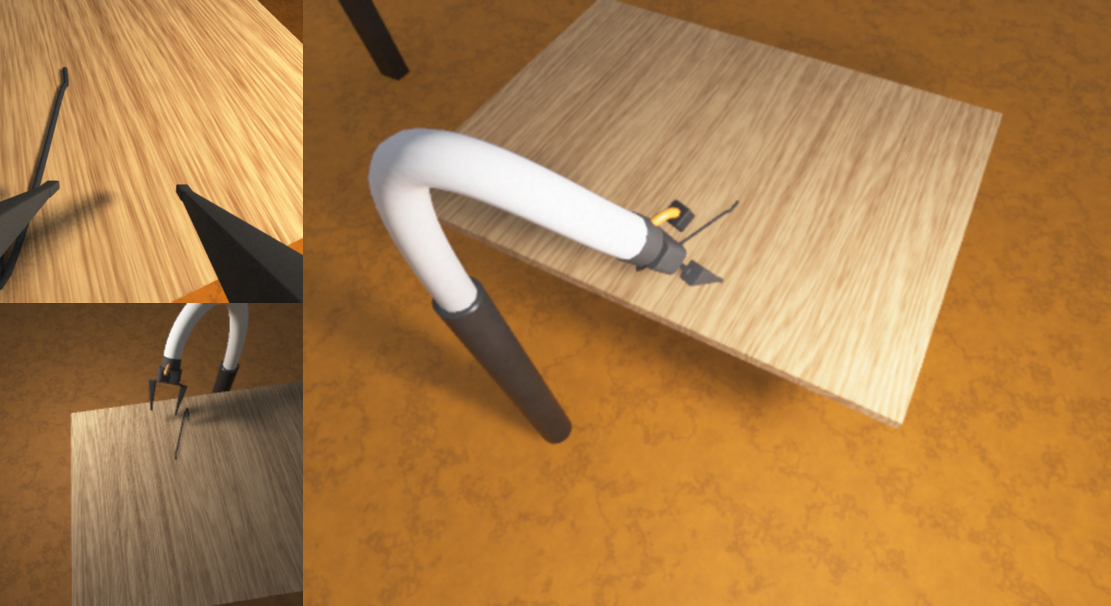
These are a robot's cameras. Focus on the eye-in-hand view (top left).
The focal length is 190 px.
The straight-line distance between the surface at [82, 50] and the surface at [135, 17] is 5 in.
From the camera, the surface at [157, 55] is more distant than the surface at [84, 189] by 4 in.
Measured from the camera, the farther of the surface at [202, 150] and the surface at [135, 17] is the surface at [135, 17].
